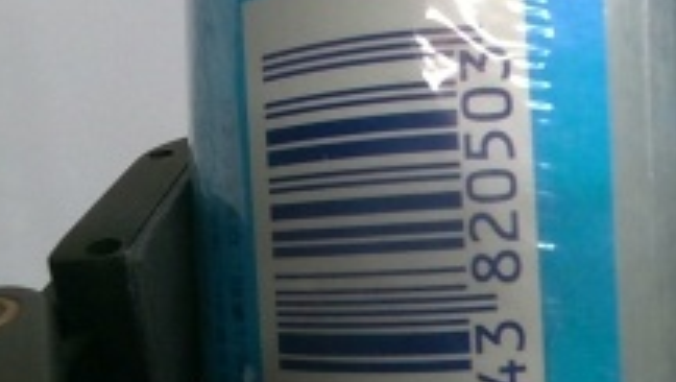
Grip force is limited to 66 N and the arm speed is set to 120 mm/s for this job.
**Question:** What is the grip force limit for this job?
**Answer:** 66 N

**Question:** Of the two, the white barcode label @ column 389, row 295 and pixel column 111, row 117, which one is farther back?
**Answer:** pixel column 111, row 117

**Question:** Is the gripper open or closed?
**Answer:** It can't be told from this view, because only a dark part at the left is visible and no pair of fingers can be seen.

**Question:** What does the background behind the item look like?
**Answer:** It is a plain, light grey area on the left with no clear details.

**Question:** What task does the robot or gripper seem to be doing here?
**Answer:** Handling or scanning a packaged item

